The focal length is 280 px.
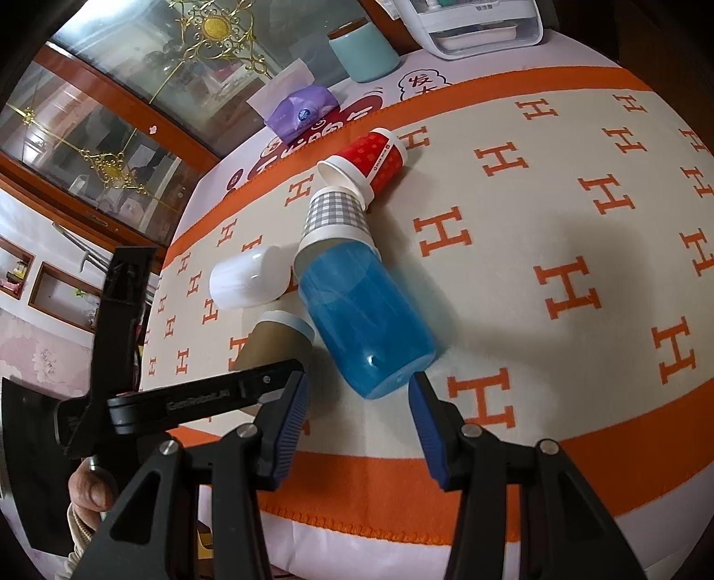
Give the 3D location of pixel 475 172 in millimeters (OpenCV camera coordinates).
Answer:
(117, -134, 230)

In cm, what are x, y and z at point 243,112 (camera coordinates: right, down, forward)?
(-32.2, -54.9, 57.6)

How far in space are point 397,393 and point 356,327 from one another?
0.068 meters

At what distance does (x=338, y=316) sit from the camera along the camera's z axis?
18.7 centimetres

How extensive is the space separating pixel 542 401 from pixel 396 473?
4.73 inches

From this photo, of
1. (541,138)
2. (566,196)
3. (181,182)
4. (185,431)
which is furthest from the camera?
(181,182)

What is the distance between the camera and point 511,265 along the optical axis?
0.189 meters

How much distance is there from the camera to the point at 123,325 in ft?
0.338

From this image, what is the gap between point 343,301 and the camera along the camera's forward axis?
184 millimetres

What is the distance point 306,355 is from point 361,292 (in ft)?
0.247

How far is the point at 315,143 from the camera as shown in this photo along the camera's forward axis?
0.399 metres

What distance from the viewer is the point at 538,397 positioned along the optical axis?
150 mm

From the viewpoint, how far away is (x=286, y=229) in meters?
0.347

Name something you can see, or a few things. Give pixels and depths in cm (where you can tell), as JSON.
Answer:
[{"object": "teal canister", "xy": [363, 53]}, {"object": "purple tissue pack", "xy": [301, 113], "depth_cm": 40.9}, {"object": "red paper cup", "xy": [370, 163], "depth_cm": 23.7}]

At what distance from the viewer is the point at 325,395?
0.234m

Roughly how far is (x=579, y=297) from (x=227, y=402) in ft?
0.787

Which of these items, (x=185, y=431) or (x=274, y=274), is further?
(x=185, y=431)

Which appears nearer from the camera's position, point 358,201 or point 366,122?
point 358,201
